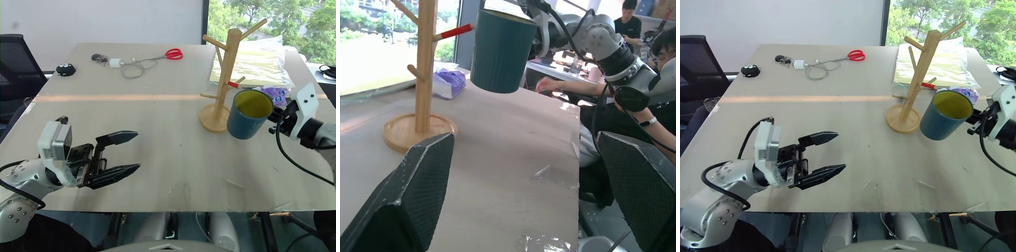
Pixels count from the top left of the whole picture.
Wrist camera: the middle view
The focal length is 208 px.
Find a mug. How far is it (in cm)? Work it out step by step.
Location: (502, 50)
Edge pixels: (474, 47), (527, 59)
Apparent size = √((527 − 474)² + (59 − 47)²) = 54 px
Physical size ≈ 7.8 cm
Depth = focal length × physical size / apparent size = 208 × 7.8 / 54 = 30.0 cm
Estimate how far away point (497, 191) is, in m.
0.290
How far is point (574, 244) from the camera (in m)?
0.244
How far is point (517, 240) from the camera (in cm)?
23.1
